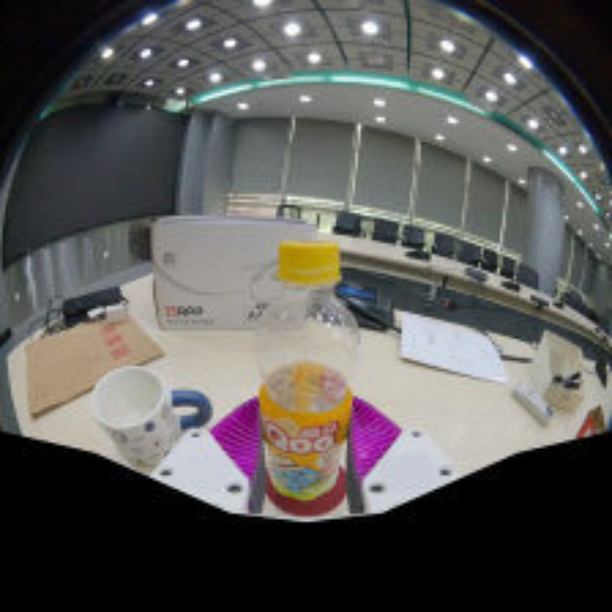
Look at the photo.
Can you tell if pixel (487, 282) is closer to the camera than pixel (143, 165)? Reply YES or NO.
YES
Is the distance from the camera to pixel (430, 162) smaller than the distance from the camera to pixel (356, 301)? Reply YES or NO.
NO
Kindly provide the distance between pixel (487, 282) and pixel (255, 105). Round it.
approximately 16 feet
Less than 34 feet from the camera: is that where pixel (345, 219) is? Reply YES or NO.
YES
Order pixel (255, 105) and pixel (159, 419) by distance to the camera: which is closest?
pixel (159, 419)
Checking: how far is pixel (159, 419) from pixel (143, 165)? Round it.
approximately 14 feet
